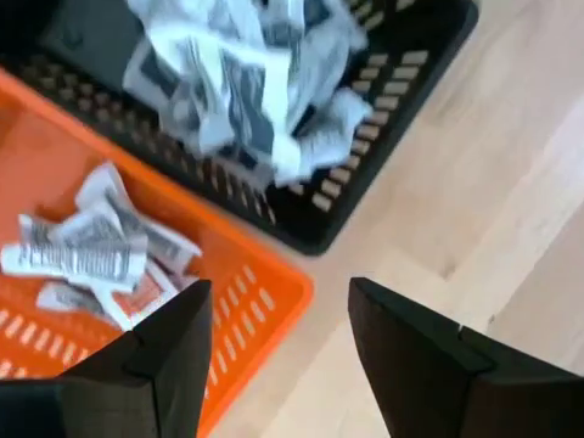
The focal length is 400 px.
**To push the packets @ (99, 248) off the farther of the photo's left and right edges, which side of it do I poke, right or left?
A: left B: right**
A: left

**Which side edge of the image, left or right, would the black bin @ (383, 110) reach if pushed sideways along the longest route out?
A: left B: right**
A: left

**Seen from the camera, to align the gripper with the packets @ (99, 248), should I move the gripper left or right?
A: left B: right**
A: left

